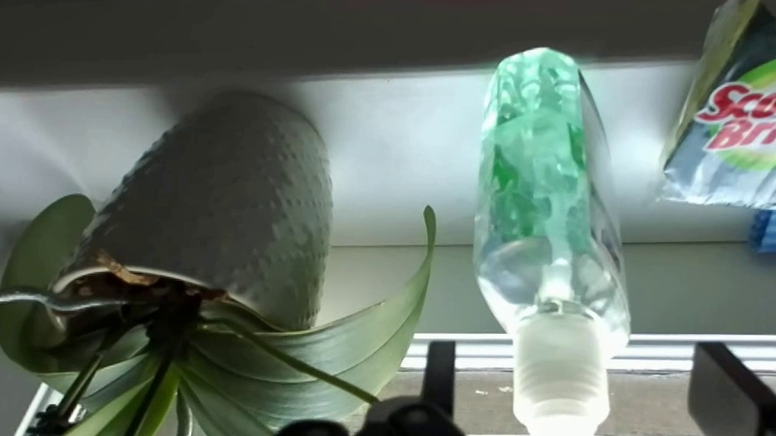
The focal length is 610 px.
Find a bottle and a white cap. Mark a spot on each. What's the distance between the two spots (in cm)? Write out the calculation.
Bottle: at (547, 231), depth ≈ 17.7 cm
White cap: at (562, 355), depth ≈ 16.8 cm
Offset across the image ≈ 3.6 cm
Depth offset = 17.7 - 16.8 = 0.9 cm
Distance = sqrt(offset across the image^2 + depth offset^2) = sqrt(3.6^2 + 0.9^2) = 3.7 cm
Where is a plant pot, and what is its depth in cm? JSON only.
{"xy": [214, 218], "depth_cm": 19.9}
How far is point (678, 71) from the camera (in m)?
0.22
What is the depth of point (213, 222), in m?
0.20
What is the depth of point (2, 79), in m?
0.26
